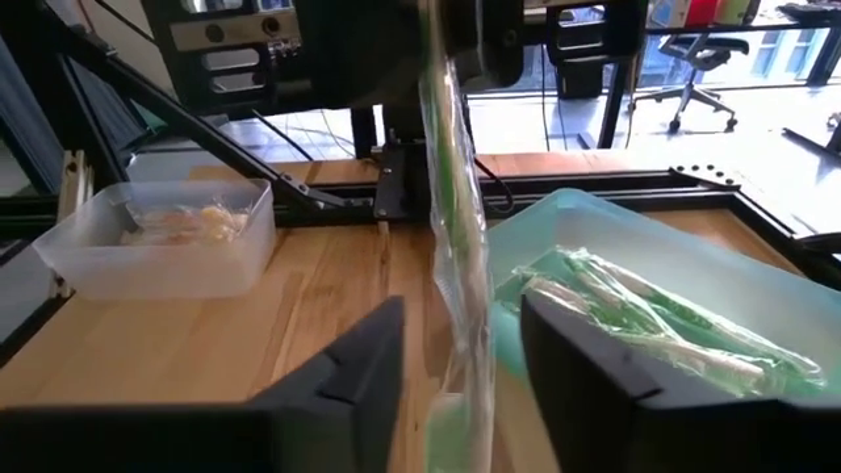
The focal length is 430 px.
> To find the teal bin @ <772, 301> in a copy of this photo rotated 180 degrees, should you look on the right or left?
Left.
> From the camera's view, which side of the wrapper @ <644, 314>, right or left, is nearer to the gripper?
Left.
